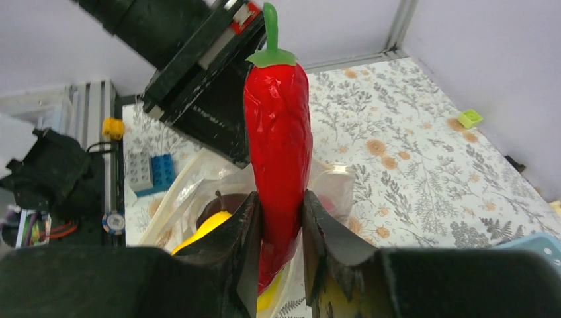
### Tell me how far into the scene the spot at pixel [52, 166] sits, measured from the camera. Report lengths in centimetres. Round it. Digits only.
34

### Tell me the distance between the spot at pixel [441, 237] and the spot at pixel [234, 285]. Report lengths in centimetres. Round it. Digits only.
48

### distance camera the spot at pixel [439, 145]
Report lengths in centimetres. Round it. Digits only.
57

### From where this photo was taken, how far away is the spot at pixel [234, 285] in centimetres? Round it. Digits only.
7

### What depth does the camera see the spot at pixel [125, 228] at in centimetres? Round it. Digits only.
44

